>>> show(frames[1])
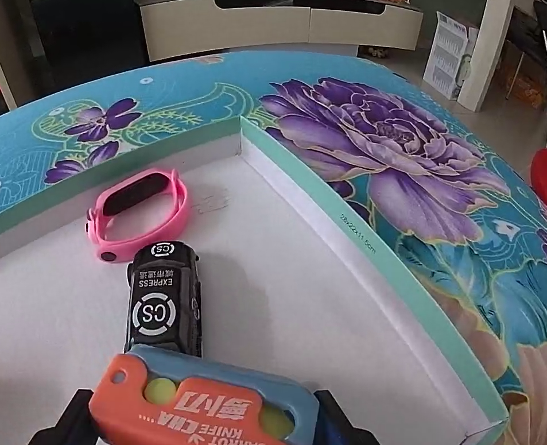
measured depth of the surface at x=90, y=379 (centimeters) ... 13
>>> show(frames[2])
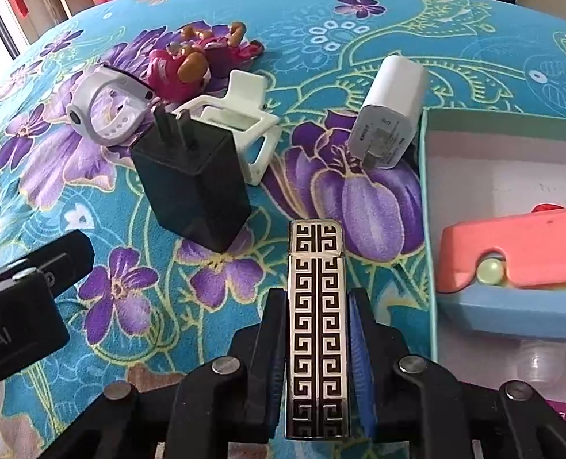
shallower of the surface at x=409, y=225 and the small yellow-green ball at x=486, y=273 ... small yellow-green ball at x=486, y=273
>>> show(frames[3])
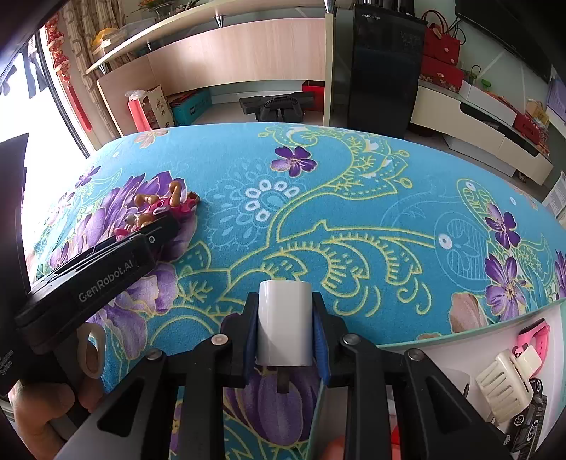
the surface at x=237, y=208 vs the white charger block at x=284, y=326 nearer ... white charger block at x=284, y=326
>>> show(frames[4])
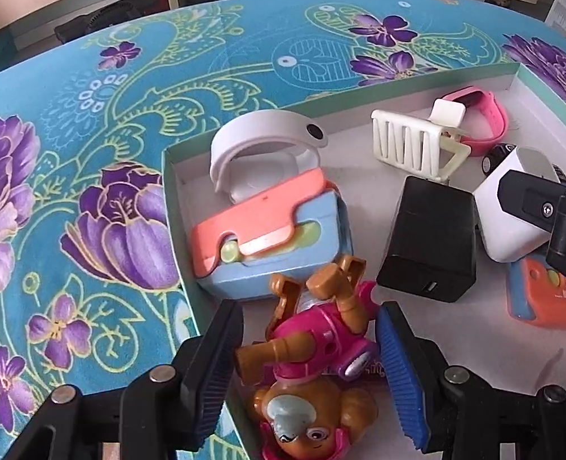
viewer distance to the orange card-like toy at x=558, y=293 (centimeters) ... 13
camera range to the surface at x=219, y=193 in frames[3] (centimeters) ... 19
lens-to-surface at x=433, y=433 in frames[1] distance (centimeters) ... 13
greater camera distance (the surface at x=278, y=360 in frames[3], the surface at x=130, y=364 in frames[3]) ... surface at x=130, y=364 in frames[3]
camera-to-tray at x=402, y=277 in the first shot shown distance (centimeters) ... 16
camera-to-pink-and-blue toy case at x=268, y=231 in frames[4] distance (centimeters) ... 14
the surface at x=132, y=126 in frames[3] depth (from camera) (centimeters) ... 99
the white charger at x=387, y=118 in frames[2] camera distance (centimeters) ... 15
